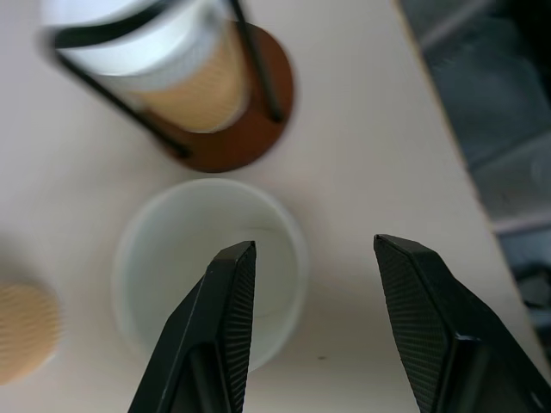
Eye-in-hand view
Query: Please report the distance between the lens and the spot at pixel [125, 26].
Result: The camera sees the spot at pixel [125, 26] at a depth of 10.2 cm.
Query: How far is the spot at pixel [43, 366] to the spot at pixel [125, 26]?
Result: The 3D distance between the spot at pixel [43, 366] and the spot at pixel [125, 26] comes to 22.9 cm.
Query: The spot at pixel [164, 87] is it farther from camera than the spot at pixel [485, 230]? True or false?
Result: false
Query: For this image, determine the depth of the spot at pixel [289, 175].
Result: The distance from the camera to the spot at pixel [289, 175] is 21.5 cm.
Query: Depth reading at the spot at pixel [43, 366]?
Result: The spot at pixel [43, 366] lies at roughly 22.3 cm from the camera.
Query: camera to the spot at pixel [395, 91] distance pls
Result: The distance from the camera to the spot at pixel [395, 91] comes out to 21.5 cm.
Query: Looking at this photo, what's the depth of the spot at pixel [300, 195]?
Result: Seen from the camera, the spot at pixel [300, 195] lies at a depth of 21.2 cm.
